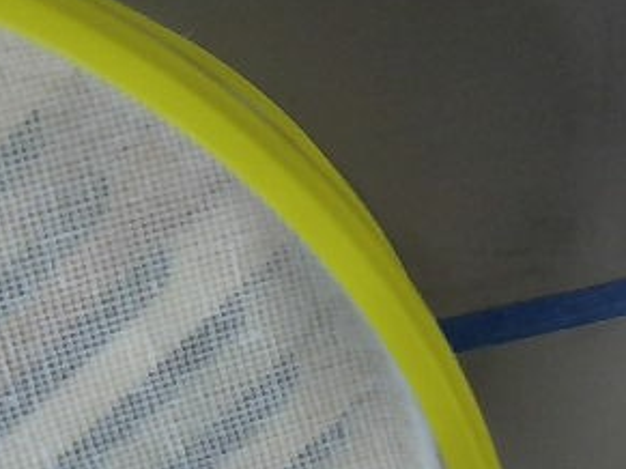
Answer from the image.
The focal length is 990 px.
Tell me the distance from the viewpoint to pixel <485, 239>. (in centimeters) Depth: 25.1 cm.
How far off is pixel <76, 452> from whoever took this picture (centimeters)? 17.6 cm.
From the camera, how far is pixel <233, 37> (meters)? Its depth is about 0.240 m.
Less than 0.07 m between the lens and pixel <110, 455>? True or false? False
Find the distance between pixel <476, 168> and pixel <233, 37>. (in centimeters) About 6.7 cm.
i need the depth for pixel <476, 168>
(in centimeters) 24.7 cm from the camera.
